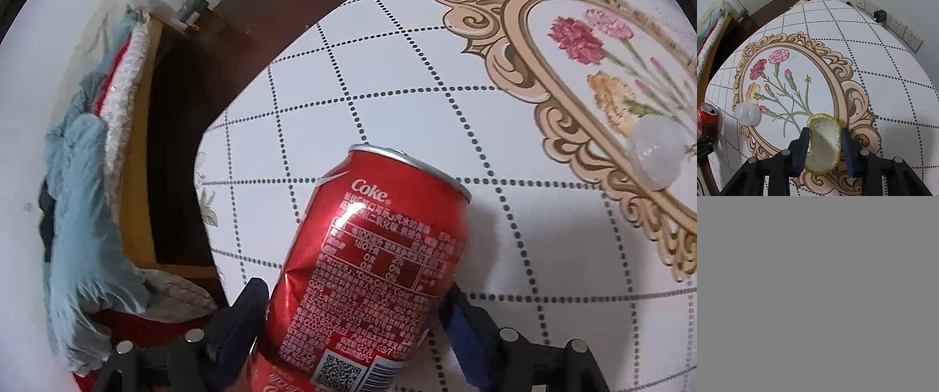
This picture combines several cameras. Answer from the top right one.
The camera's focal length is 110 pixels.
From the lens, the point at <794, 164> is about 0.068 m away.
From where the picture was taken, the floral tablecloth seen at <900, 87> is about 0.121 m away.
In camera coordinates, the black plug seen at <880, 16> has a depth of 0.350 m.
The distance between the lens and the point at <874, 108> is 0.124 m.
